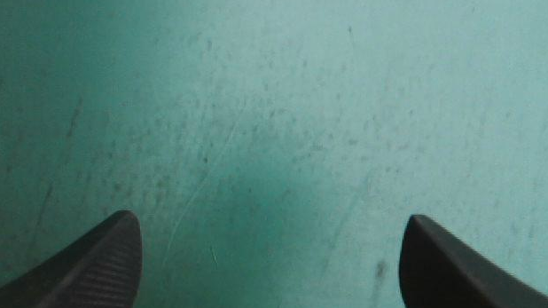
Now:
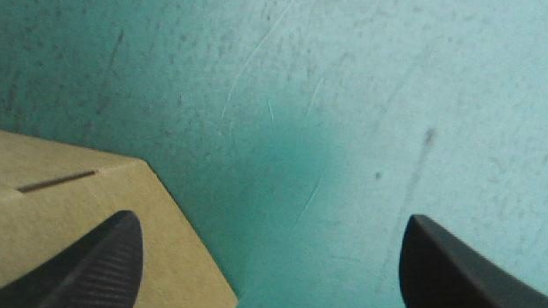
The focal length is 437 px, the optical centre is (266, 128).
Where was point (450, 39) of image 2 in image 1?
[388, 169]
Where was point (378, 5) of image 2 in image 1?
[314, 140]
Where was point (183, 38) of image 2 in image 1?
[118, 188]
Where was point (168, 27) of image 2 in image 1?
[101, 178]
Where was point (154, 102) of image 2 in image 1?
hidden
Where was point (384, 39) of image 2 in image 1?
[324, 173]
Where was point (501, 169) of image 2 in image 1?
hidden
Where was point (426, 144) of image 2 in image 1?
[378, 278]
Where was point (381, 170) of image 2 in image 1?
out of view
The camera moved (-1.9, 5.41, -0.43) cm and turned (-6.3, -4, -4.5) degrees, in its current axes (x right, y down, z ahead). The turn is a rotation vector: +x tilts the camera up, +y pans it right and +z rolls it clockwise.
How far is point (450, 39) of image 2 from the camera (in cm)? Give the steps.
Match in image 1: (388, 169)
Lens distortion: small
With the camera's turn undone = (388, 169) rotated by (6.3, 4, 4.5) degrees = (419, 132)
Disparity in y = 132 - 39 = 93 px
Pixels from centre = 132 - 128 = 4 px
Depth = (focal length * move down - pixels from centre * move ahead) / disparity = (437 * 5.41 - 4 * (-0.43)) / 93 = (2364.17 - (-1.72)) / 93 = 2365.89 / 93 = 25.4 cm
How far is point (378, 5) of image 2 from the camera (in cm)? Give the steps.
Match in image 1: (314, 140)
Lens distortion: small
With the camera's turn undone = (314, 140) rotated by (6.3, 4, 4.5) degrees = (346, 97)
Disparity in y = 97 - 5 = 92 px
Pixels from centre = 97 - 128 = -31 px
Depth = (focal length * move down - pixels from centre * move ahead) / disparity = (437 * 5.41 - (-31) * (-0.43)) / 92 = (2364.17 - 13.33) / 92 = 2350.84 / 92 = 25.6 cm
